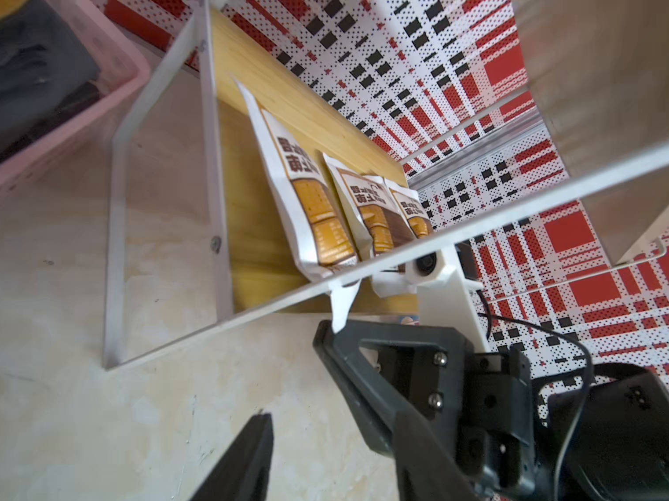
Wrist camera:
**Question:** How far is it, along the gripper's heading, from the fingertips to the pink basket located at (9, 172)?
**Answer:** approx. 0.095 m

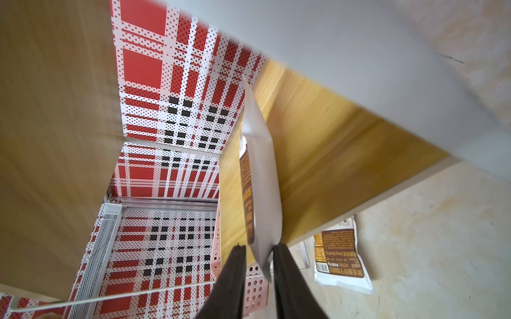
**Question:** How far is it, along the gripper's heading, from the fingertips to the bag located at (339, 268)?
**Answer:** approx. 0.097 m

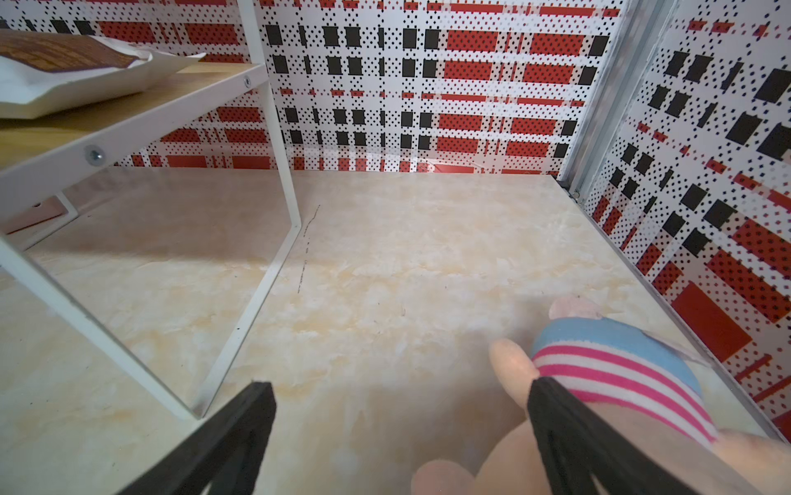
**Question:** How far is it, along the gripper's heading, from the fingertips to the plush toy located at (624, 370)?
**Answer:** approx. 0.030 m

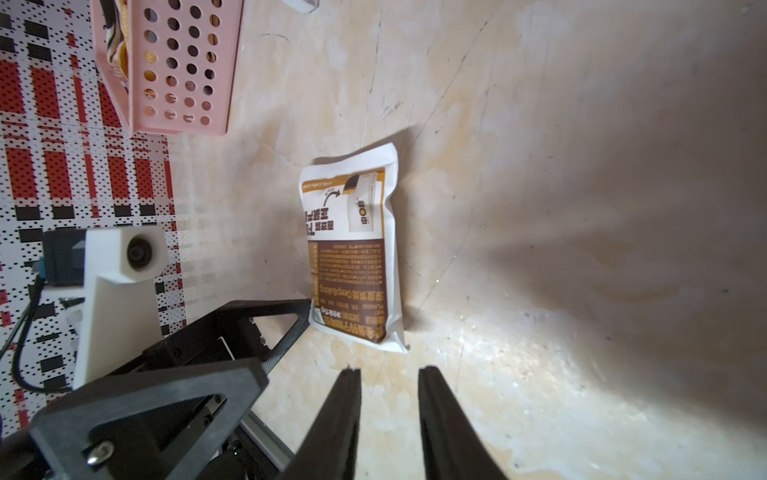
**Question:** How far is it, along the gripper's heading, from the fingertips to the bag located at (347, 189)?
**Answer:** approx. 0.091 m

